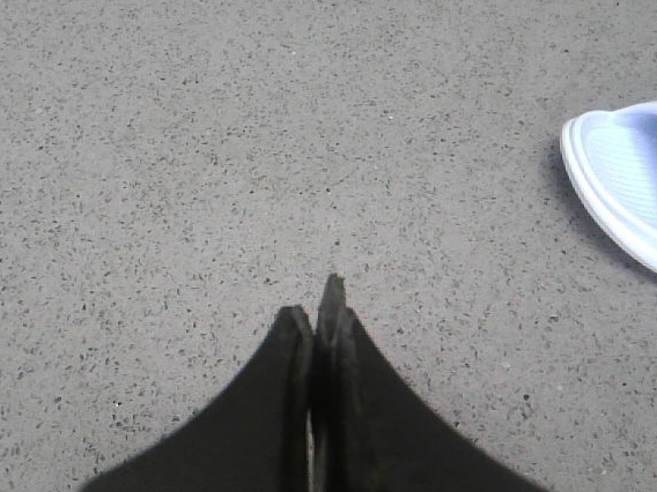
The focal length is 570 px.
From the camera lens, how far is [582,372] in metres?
0.26

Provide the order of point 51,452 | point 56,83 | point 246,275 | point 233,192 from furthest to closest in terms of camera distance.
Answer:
1. point 56,83
2. point 233,192
3. point 246,275
4. point 51,452

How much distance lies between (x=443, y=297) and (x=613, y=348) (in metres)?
0.08

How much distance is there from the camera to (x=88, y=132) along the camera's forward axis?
1.057ft

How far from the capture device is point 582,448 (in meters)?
0.24

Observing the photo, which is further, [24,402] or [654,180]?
[654,180]

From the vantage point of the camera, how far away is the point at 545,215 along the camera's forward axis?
30.1cm

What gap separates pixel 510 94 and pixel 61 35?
28.6 cm

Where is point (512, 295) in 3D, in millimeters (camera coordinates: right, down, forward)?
(89, 24, 279)

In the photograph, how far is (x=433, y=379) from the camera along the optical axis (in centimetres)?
25.7

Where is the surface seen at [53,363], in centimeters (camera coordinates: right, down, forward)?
(-12.3, 5.2, 25.7)

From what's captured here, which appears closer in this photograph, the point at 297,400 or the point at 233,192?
the point at 297,400

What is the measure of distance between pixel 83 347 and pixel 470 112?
24.4cm

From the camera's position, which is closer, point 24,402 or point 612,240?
point 24,402

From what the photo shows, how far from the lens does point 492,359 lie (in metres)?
0.26

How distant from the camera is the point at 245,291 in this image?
10.86 inches

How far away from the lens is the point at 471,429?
247 mm

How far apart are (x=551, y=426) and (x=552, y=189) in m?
0.13

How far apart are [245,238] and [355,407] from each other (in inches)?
8.47

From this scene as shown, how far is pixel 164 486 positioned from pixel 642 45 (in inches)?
16.08

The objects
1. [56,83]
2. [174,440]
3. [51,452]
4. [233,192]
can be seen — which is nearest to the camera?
[174,440]

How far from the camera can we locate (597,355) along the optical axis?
0.26 meters

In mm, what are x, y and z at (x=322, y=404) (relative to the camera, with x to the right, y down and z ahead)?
(-1, 30, 110)
